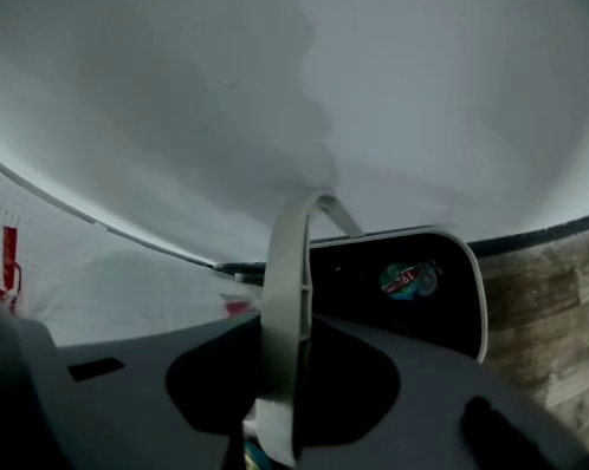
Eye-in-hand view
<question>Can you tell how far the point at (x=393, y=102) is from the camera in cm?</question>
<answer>6 centimetres from the camera.</answer>
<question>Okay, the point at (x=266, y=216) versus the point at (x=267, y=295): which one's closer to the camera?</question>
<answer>Closer: the point at (x=267, y=295)</answer>
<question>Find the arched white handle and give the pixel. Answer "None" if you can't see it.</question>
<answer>(x=285, y=265)</answer>
